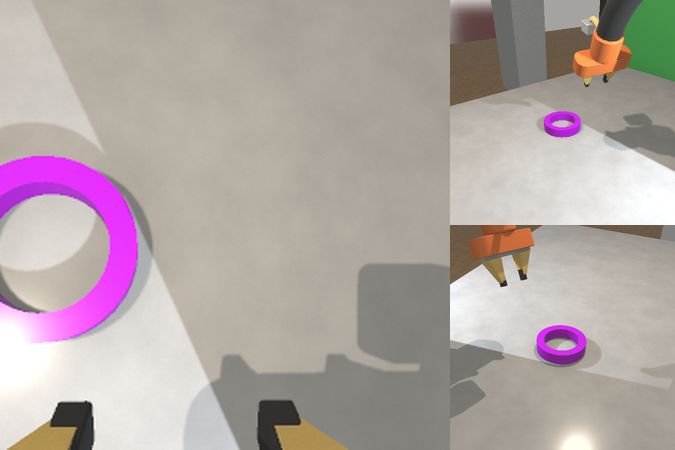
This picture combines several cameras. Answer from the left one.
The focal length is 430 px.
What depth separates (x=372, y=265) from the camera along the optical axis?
11.75 inches

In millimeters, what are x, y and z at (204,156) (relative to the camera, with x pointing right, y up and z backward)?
(-15, 45, -294)

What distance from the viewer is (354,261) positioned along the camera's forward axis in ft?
0.973

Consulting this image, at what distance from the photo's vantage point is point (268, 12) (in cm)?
33.0

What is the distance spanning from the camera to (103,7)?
1.004ft

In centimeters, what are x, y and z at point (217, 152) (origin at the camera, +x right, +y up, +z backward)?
(-0.6, 4.9, -29.7)

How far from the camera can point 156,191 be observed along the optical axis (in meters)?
0.282

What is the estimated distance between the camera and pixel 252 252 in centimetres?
28.5

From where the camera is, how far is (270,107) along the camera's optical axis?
31.2 centimetres

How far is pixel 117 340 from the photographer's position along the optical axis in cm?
25.5

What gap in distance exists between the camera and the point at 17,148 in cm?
27.1

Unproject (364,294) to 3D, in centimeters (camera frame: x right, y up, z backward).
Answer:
(8.9, -4.6, -29.2)
